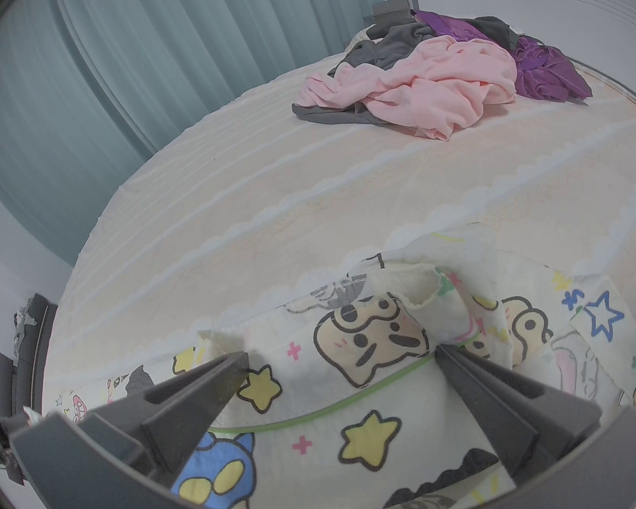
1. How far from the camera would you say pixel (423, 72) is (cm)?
approx. 13.5 cm
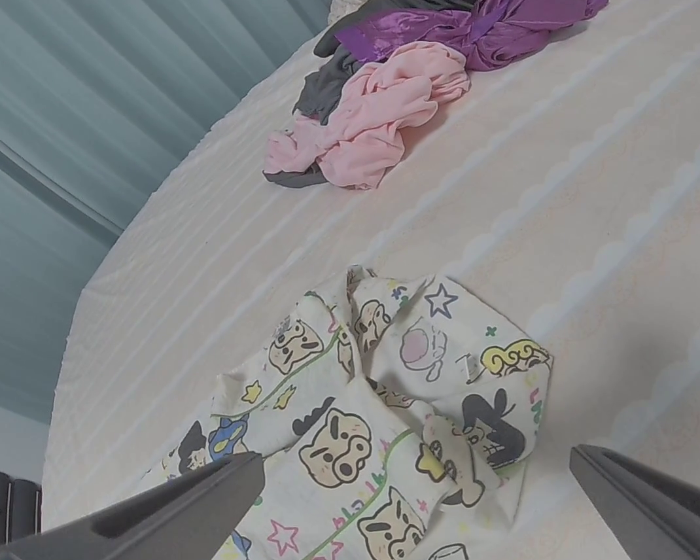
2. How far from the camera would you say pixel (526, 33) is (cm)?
approx. 30.3 cm
